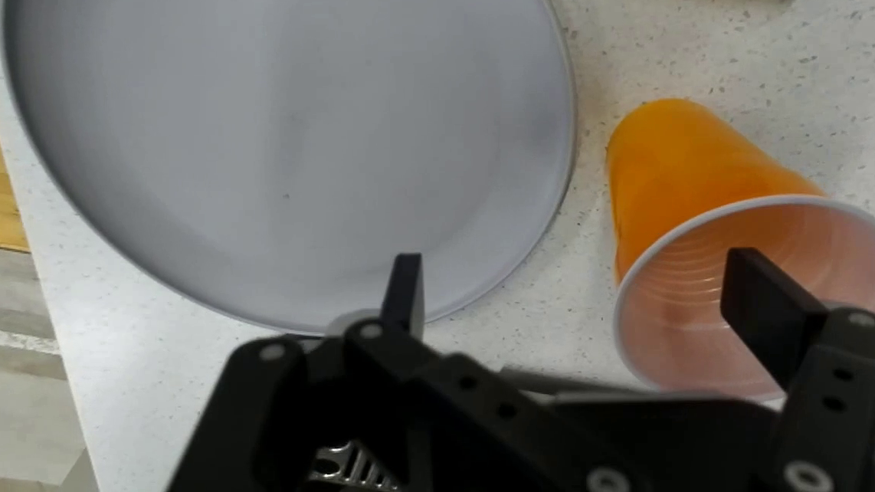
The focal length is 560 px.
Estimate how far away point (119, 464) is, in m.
0.44
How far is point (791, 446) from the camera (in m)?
0.07
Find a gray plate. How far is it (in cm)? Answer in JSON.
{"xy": [295, 96], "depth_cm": 27.4}
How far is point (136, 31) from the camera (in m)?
0.26
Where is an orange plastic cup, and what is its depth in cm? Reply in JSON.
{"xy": [696, 176], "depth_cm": 17.8}
